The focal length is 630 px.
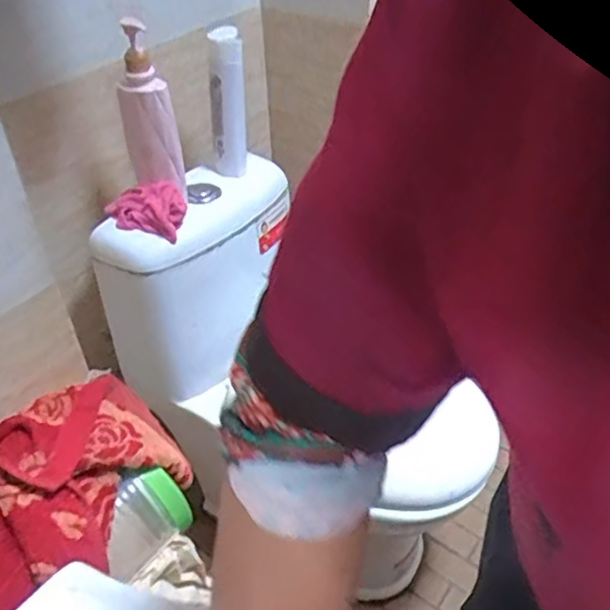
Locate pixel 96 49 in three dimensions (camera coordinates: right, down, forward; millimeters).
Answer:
(-315, -385, 955)

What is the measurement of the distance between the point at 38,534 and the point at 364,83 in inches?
17.06

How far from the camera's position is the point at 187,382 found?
1046 millimetres

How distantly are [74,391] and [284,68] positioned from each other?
2.728 feet

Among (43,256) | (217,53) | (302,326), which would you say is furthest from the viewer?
(217,53)

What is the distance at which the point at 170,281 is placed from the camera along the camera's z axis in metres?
0.925

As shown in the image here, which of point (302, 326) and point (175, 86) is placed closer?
point (302, 326)

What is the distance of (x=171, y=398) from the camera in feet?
3.429

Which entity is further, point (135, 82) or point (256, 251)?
point (256, 251)

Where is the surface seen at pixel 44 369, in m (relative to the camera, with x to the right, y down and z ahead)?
(-0.235, 0.058, 0.573)

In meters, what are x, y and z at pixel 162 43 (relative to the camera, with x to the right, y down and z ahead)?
(-0.220, -0.406, 0.982)

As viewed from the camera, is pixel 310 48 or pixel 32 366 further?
pixel 310 48

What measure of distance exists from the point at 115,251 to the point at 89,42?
31.8 centimetres

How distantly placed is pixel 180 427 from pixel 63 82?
1.914 ft

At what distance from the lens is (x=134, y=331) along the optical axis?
3.298ft

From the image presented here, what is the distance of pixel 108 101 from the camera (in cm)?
103.6

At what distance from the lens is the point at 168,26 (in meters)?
0.996

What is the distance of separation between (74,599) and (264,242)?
742mm

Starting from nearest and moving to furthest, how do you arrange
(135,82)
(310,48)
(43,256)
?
(43,256), (135,82), (310,48)

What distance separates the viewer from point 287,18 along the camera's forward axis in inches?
45.98

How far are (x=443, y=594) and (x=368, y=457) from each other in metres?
1.057

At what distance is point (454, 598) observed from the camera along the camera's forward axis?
1.208 meters

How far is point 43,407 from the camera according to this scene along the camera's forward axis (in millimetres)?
553
